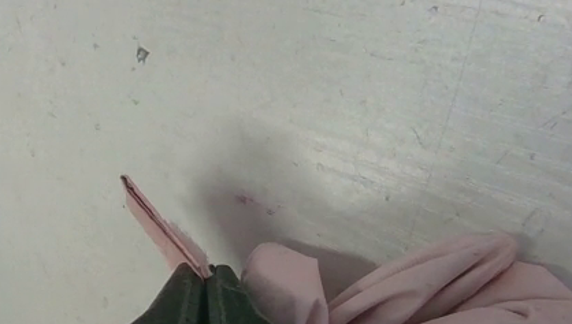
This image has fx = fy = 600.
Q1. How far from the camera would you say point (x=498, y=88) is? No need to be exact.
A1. Maybe 12 cm.

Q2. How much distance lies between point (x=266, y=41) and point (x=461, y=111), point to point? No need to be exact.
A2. Roughly 5 cm.

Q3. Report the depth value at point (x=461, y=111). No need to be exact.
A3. Approximately 13 cm.

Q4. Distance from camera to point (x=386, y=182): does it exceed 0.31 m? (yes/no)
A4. No.

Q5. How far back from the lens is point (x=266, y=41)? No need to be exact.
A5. Around 15 cm.

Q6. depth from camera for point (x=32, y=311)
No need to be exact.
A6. Maybe 23 cm.

